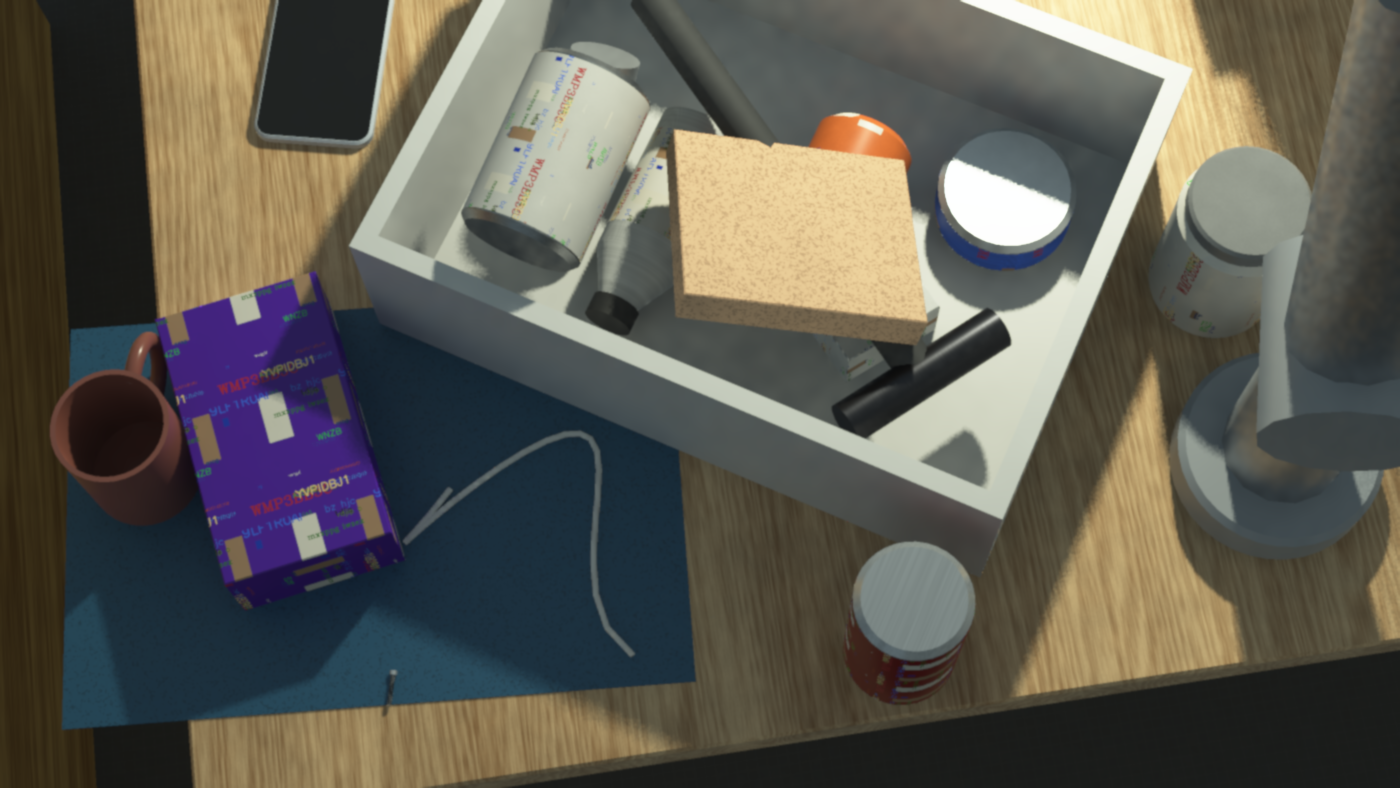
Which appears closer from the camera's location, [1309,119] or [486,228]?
[486,228]

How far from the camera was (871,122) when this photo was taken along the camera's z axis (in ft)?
4.530

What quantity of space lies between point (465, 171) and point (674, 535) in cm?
26.3

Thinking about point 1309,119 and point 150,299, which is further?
point 150,299

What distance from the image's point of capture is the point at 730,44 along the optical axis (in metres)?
1.469

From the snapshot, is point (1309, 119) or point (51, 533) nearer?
point (1309, 119)

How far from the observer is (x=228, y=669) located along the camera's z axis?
1.337 m

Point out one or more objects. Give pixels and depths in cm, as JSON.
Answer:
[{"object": "box", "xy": [793, 239], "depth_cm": 130.5}]

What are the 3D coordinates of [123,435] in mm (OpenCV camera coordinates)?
(-351, 25, 1383)

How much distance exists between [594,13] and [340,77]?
0.169m

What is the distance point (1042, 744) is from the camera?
1960mm

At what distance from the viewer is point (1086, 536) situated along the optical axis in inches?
53.45

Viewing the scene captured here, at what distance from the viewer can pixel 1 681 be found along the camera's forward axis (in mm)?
1723

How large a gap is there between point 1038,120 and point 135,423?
1.941 ft

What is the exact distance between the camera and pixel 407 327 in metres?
1.392

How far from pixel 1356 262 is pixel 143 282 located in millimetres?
1372

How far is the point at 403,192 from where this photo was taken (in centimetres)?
131.1

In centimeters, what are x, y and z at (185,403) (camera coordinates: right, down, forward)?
(-30.1, 0.6, 133.0)
